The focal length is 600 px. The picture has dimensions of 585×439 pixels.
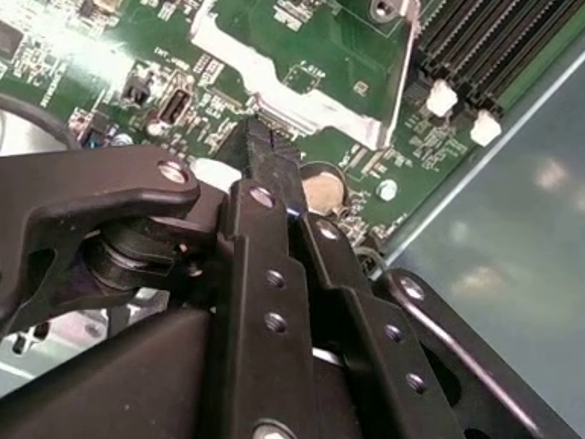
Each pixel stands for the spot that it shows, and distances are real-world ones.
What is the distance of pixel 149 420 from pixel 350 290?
1.94 inches

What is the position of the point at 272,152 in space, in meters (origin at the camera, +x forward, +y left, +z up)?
(0.169, 0.006, 0.019)

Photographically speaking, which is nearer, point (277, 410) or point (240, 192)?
point (277, 410)

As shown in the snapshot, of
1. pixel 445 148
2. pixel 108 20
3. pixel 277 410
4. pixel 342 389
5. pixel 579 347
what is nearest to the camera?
pixel 277 410

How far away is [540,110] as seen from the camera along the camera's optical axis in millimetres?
216

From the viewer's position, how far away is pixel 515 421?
106mm

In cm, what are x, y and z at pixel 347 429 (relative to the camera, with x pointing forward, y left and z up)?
(8.6, -0.7, -2.9)

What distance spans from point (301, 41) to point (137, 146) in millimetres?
96

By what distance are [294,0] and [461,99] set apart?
0.06 metres

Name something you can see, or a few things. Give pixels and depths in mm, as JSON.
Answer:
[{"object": "cpu cover", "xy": [254, 66], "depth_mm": 200}]

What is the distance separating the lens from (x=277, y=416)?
0.234ft

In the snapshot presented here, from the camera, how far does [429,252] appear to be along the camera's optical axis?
0.761ft

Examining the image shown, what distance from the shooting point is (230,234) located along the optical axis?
4.36 inches

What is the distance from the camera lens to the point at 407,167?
0.23 metres

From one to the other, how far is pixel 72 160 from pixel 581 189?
0.535 ft

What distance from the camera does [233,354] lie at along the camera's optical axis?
3.08 inches

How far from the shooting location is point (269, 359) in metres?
0.08
